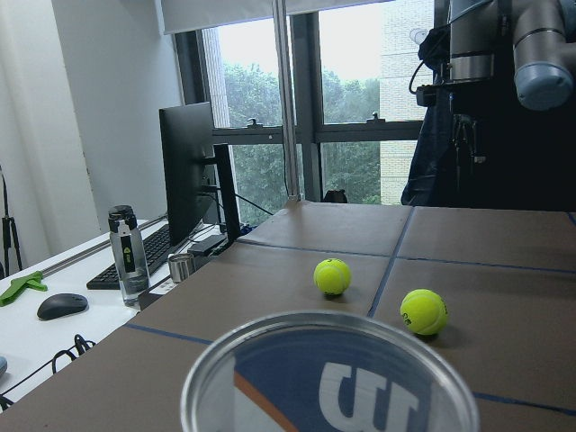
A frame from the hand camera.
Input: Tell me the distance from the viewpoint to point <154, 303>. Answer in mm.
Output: The camera is 793 mm from point <154, 303>.
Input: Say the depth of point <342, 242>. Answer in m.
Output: It's about 1.033 m away.
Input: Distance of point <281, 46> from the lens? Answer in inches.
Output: It's about 51.1 in away.
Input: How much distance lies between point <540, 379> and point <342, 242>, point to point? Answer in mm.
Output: 560 mm or so.
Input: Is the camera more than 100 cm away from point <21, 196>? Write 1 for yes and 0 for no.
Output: 1
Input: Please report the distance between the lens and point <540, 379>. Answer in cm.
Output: Point <540, 379> sits about 52.3 cm away.
